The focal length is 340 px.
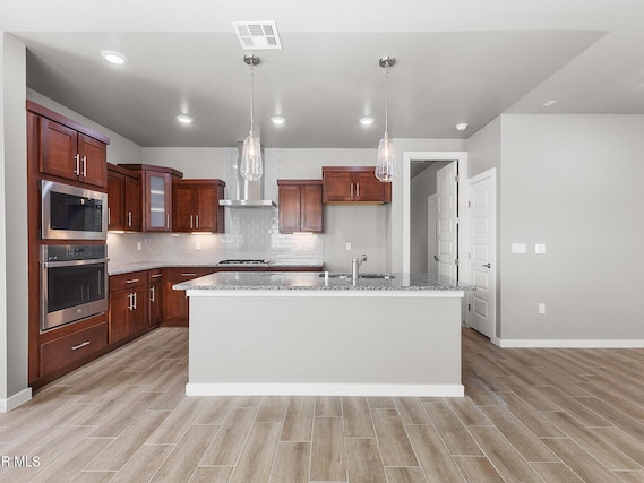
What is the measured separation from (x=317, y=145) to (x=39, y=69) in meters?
3.31

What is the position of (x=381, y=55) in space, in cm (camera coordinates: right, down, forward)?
(48, -147, 271)

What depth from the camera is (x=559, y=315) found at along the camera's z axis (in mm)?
3963

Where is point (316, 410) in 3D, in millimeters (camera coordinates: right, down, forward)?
(-40, 1230, 2501)

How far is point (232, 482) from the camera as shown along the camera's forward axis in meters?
1.75

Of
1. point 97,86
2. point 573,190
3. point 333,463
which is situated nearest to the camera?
point 333,463

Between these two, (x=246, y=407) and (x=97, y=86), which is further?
(x=97, y=86)

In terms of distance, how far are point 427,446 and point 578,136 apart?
3914mm

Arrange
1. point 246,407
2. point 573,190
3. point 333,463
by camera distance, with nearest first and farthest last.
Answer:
point 333,463 → point 246,407 → point 573,190

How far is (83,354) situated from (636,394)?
4.79m

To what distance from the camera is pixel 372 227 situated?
5520mm

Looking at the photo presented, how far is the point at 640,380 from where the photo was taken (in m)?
3.00

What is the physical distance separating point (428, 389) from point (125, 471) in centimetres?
210

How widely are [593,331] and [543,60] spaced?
310 centimetres

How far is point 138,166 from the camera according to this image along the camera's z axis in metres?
4.80

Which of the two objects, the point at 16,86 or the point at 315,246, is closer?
the point at 16,86

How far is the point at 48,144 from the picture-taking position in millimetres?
2785

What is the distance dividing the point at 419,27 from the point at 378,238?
137 inches

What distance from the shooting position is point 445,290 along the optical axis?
2.61m

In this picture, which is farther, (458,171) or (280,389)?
(458,171)

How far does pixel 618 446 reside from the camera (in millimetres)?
2055

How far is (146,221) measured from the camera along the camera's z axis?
4877 millimetres

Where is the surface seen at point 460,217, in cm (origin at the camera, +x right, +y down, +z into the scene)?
(199, -34, 492)
